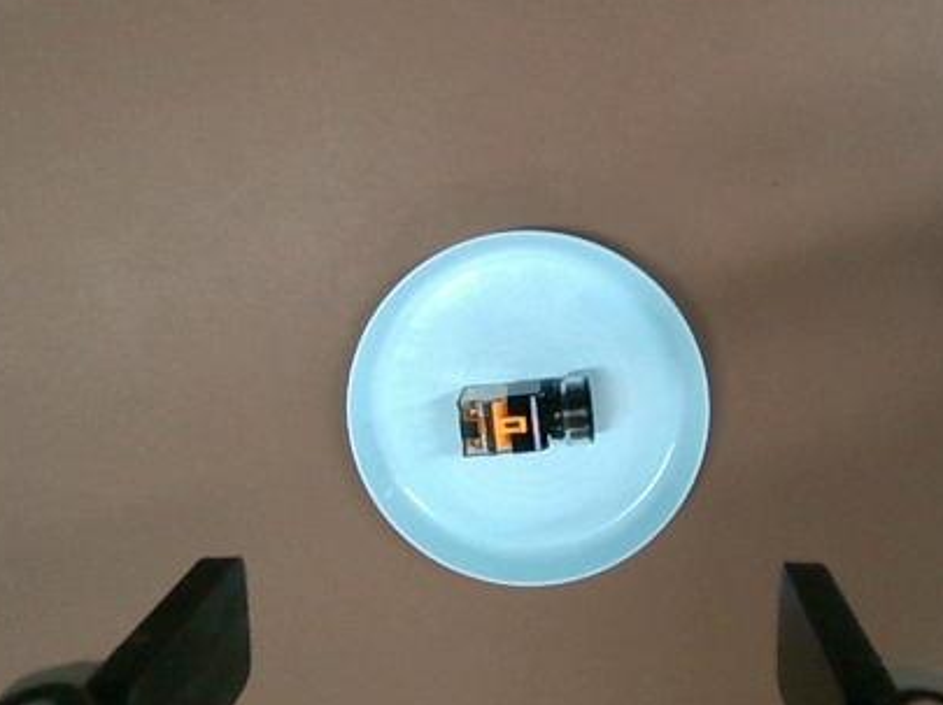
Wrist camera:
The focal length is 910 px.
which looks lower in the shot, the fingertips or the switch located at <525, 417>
The fingertips.
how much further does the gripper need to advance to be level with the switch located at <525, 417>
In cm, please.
28 centimetres.
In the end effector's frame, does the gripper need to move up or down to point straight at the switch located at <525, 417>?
Down.
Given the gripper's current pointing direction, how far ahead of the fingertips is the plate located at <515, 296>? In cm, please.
30 centimetres.
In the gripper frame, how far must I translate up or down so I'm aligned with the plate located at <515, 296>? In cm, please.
2 centimetres up.
